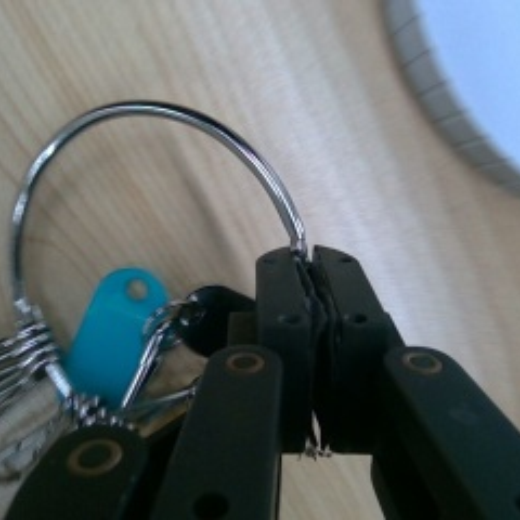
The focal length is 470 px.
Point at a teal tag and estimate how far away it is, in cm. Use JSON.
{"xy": [109, 330], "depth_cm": 13.5}
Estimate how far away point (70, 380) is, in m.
0.135
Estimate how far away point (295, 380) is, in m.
0.079
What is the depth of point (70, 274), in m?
0.136
